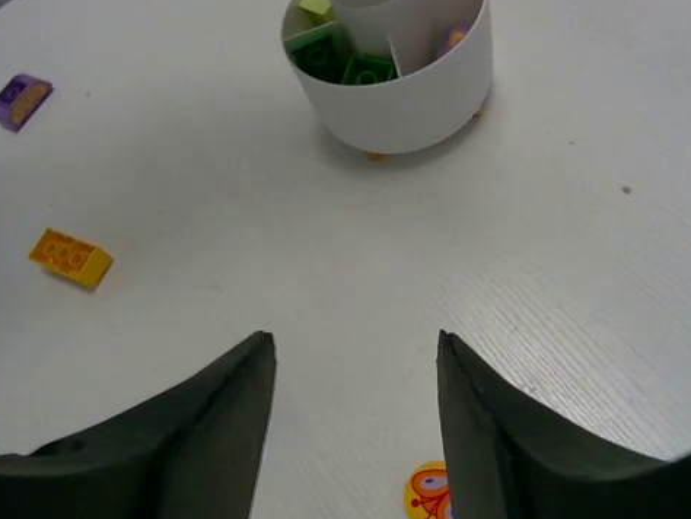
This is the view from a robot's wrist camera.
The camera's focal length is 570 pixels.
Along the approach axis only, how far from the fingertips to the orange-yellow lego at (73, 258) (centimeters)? 23.0 centimeters.
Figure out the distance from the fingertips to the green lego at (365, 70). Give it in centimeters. It measures 29.9 centimeters.
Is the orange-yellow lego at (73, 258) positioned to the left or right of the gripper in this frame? Going by the photo, left.
